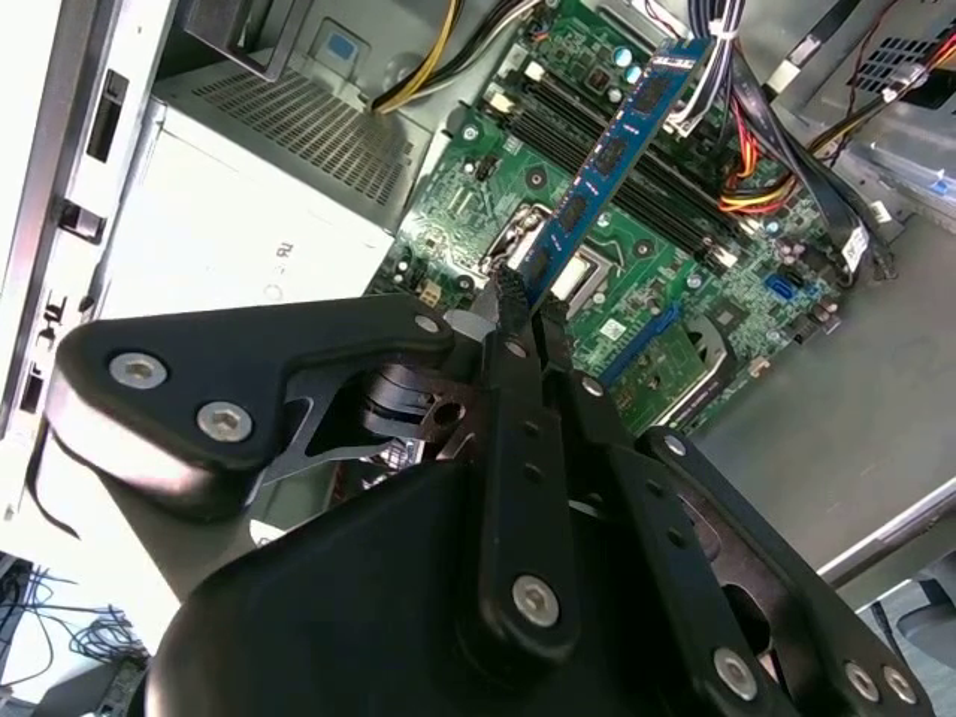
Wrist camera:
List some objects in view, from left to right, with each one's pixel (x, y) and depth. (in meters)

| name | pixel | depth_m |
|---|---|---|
| black cable bundle | [109, 638] | 2.013 |
| green motherboard | [707, 298] | 0.355 |
| black cable bundle | [844, 212] | 0.251 |

